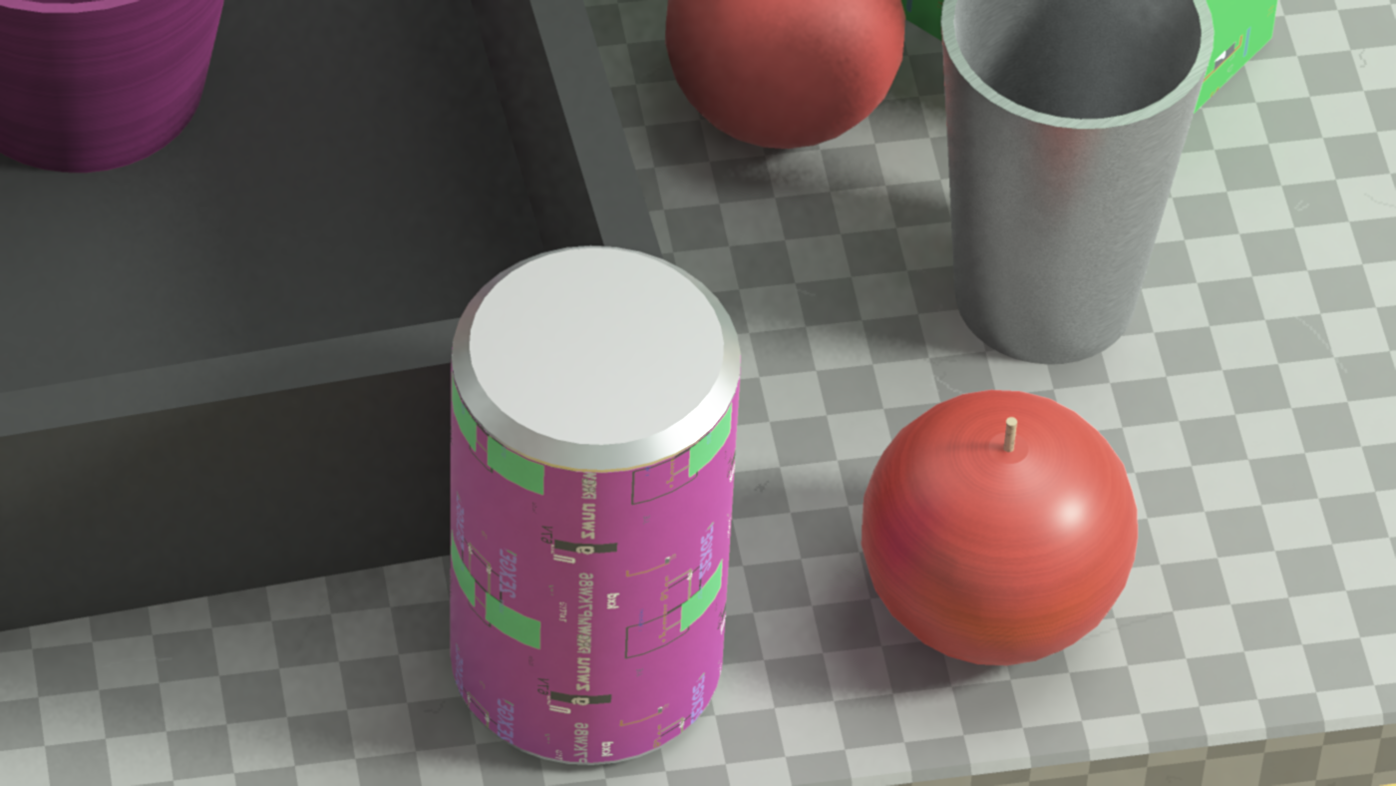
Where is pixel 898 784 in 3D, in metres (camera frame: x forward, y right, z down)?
(1.468, 0.048, 0.094)

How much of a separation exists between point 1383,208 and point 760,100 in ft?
0.548

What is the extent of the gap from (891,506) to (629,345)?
0.099 metres

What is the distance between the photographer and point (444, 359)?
4.747ft

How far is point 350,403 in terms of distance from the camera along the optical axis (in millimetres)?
1449

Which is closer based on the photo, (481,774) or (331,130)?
(481,774)

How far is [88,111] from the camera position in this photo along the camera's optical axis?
1.549m

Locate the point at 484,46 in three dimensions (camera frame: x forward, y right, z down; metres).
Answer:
(1.607, -0.056, -0.091)

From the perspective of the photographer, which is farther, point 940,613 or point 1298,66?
point 1298,66

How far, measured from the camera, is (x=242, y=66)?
160.0 centimetres

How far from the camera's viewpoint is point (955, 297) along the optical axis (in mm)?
1560

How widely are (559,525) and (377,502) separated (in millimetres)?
103

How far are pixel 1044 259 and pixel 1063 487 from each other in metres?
0.083

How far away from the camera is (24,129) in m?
1.560

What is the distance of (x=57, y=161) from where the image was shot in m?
1.570

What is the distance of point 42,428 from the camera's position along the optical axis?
1430mm

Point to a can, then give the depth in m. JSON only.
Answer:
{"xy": [591, 502], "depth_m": 1.382}
